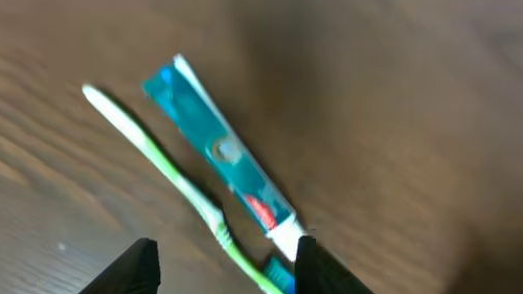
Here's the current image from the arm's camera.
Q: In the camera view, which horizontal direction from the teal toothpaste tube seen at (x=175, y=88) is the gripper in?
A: right
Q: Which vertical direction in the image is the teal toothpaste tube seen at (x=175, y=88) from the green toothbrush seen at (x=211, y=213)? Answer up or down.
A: up
